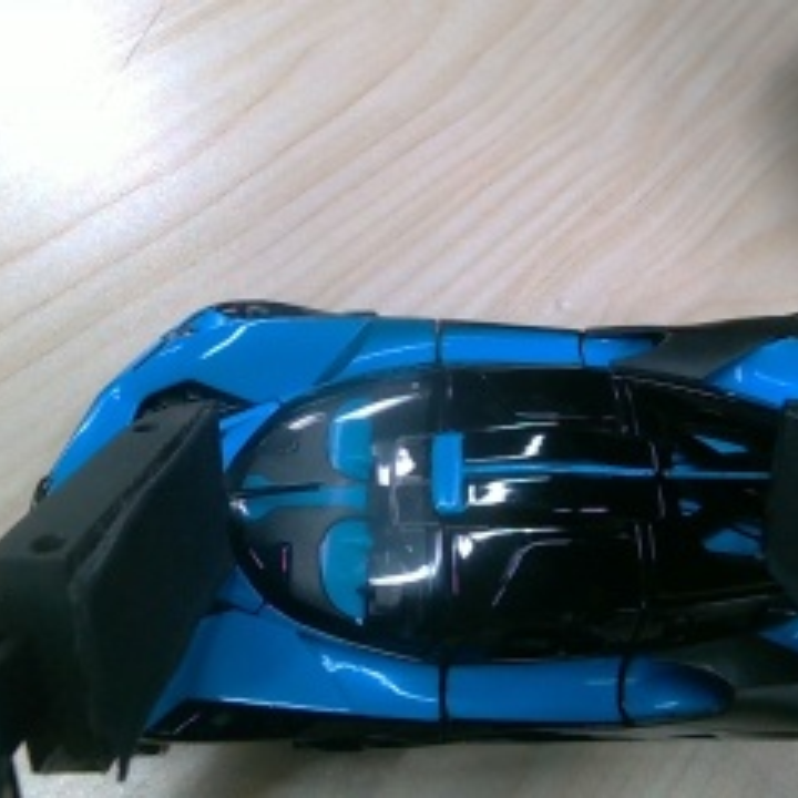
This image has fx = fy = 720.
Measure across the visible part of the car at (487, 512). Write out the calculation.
Real size ≈ 6.2 cm
Edges: (483, 325), (492, 737)
Apparent size = √((492 − 483)² + (737 − 325)²) = 412 px
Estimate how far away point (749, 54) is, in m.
0.200
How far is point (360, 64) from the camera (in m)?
0.184
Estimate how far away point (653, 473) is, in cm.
9.9
